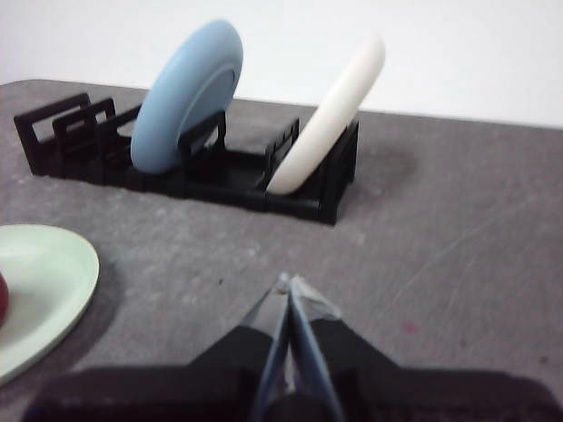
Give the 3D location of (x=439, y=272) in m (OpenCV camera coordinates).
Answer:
(0.141, 0.055, 0.363)

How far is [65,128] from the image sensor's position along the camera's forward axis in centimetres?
52.1

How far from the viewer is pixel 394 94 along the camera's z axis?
72.7 cm

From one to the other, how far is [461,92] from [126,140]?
541 millimetres

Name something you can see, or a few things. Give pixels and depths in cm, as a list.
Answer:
- rack (220, 171): 53.6 cm

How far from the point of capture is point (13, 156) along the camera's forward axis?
587 mm

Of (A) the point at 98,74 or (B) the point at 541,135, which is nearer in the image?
(B) the point at 541,135

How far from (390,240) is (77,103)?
0.462 m

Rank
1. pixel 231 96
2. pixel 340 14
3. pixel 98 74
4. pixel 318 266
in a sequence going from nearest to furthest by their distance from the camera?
pixel 318 266 < pixel 231 96 < pixel 340 14 < pixel 98 74

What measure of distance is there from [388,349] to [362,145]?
0.378 meters

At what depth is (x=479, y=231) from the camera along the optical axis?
415 millimetres

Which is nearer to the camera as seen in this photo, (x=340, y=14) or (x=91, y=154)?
(x=91, y=154)

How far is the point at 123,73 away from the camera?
0.879 meters

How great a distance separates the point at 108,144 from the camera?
50.9cm

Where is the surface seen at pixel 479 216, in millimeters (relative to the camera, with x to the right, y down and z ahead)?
(215, 6, 441)

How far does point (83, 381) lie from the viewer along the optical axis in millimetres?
56

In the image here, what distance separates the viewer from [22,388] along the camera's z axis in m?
0.269

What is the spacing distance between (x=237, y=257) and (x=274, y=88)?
1.620 feet
